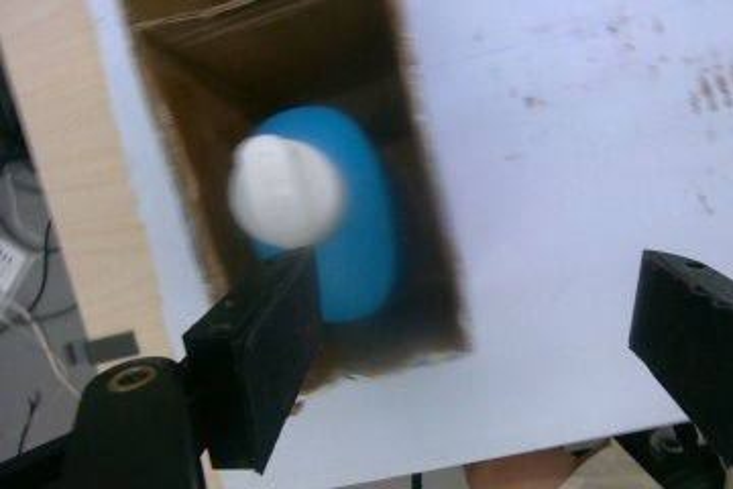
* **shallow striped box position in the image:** Not found.
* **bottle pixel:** (357,239)
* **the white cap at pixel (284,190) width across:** 3.3 centimeters.
